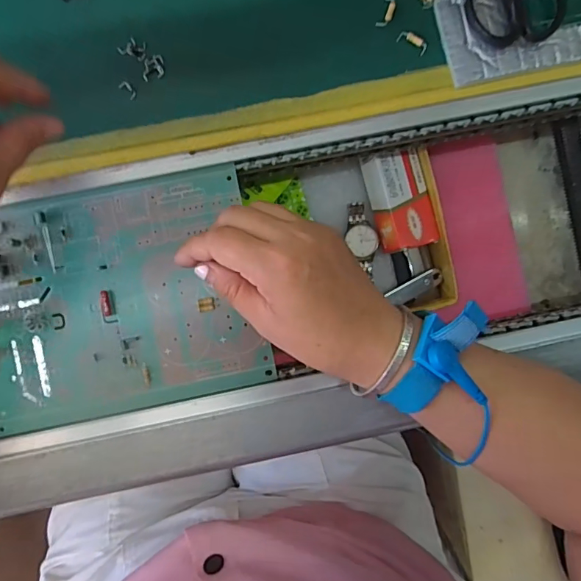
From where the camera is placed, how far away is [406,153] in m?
0.38

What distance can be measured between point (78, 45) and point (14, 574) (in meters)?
0.68

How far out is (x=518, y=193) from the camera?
43.6 cm

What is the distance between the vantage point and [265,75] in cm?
30.0

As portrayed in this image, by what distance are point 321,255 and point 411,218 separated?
160mm

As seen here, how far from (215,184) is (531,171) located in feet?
0.98

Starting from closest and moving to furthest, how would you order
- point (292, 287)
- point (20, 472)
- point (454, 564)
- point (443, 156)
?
point (292, 287) < point (20, 472) < point (443, 156) < point (454, 564)

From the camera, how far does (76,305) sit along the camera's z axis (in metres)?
0.30

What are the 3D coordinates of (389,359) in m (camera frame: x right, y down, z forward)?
(0.052, 0.036, 0.251)

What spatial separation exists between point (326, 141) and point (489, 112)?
113 millimetres

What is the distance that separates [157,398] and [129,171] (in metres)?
0.15

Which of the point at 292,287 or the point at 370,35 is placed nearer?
the point at 292,287

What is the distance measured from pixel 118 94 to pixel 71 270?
0.12 metres

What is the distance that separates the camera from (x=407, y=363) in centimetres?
25.0

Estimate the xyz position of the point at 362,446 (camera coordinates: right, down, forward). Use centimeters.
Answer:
(7.0, 15.3, 46.4)

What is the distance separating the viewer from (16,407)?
301 mm

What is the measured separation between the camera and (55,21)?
0.937ft

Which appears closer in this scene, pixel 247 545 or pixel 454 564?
pixel 247 545

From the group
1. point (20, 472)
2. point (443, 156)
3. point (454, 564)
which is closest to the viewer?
point (20, 472)

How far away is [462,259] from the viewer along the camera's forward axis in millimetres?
408

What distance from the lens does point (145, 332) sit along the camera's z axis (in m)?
0.30

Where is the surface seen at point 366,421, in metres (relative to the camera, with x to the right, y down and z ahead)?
(0.048, 0.083, 0.302)
